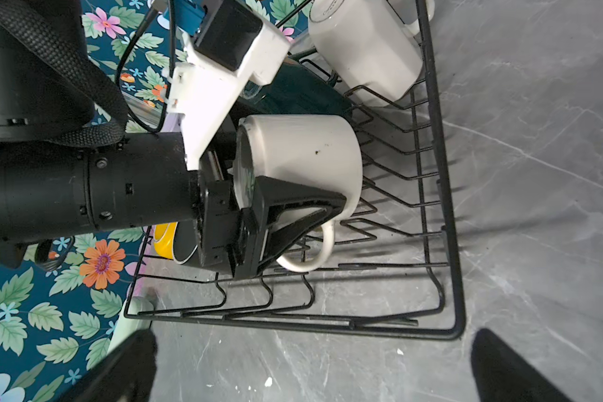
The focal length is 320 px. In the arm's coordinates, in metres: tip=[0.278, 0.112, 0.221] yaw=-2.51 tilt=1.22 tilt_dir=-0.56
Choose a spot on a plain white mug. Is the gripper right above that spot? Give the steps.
Plain white mug: pixel (306, 153)
Spot straight below the gripper: (525, 369)
Error right in the picture ≈ -0.053 m
Error up in the picture ≈ 0.118 m
Picture right, in the arm's axes = (cos(yaw), sin(yaw)) = (cos(-2.51), sin(-2.51)) = (-0.807, -0.590)
Picture up, in the arm's axes = (-sin(yaw), cos(yaw)) = (0.590, -0.807)
Move = error right × picture right + error up × picture up = -0.053 × (-0.807, -0.590) + 0.118 × (0.590, -0.807) = (0.112, -0.064) m
New position = tip + move = (0.278, 0.112) + (0.112, -0.064) = (0.390, 0.048) m
Length of the move = √(0.112² + (-0.064)²) = 0.129 m
Lined up (within 0.02 m)? 0.129 ≥ 0.02, so no
